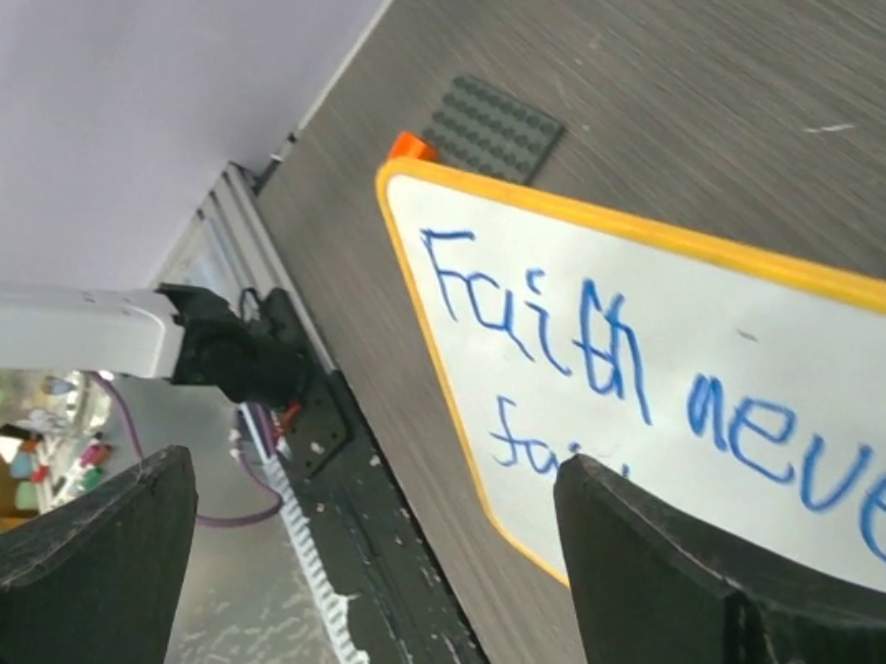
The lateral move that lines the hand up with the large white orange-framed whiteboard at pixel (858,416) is 13 centimetres to the right.
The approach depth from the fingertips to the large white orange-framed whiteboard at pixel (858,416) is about 3 centimetres.
